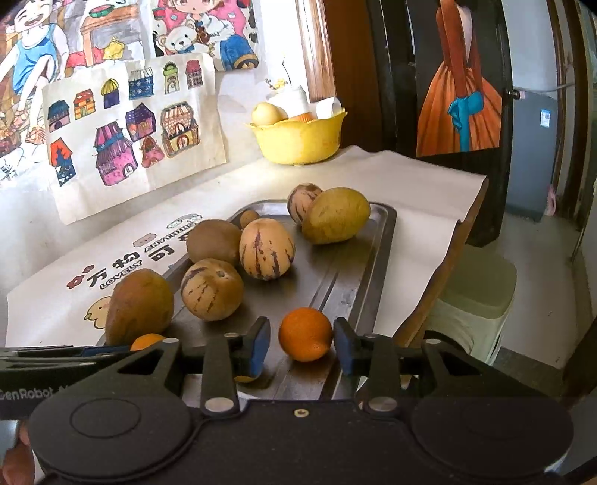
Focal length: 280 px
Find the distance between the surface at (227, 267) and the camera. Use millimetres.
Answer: It's 205 millimetres away.
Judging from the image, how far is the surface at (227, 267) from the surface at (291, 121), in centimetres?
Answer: Around 34.6 centimetres, point to point.
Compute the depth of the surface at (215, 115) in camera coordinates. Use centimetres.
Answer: The camera is 50.8 centimetres from the surface at (215, 115).
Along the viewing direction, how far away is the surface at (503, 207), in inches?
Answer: The depth is 47.1 inches.
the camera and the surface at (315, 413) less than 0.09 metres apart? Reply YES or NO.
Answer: YES
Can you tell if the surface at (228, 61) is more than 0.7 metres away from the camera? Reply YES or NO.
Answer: NO
